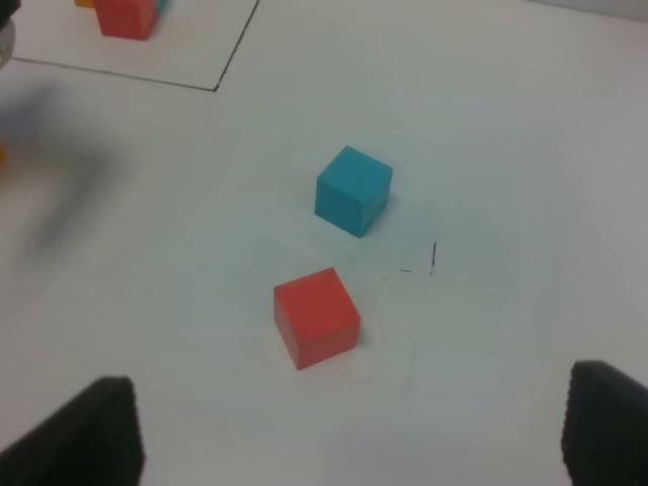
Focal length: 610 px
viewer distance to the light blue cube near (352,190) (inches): 16.2
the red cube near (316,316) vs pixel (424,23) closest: red cube near (316,316)
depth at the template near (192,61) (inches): 21.4
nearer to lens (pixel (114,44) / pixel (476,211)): pixel (476,211)
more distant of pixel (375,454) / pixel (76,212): pixel (76,212)
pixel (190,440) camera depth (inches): 13.4
